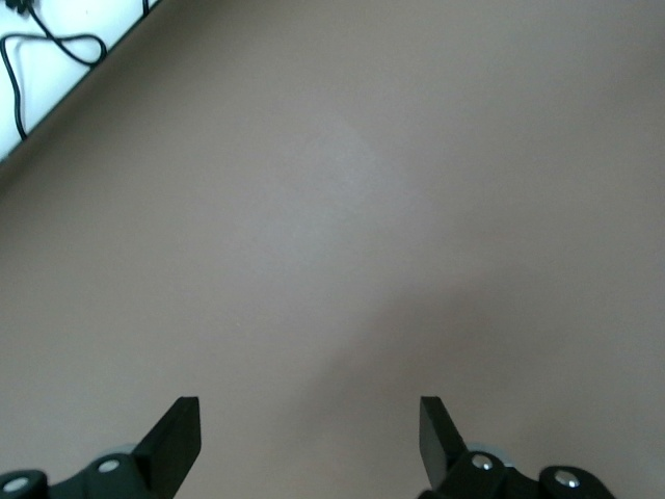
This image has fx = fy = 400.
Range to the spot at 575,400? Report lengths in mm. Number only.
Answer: 467
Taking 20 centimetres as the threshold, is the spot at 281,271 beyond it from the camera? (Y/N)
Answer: Y
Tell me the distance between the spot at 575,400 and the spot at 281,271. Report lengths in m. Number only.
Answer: 0.377
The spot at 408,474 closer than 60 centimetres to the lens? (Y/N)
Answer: Y
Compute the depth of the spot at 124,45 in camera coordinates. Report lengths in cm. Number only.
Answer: 49.3
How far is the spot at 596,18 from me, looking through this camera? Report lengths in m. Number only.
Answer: 0.466
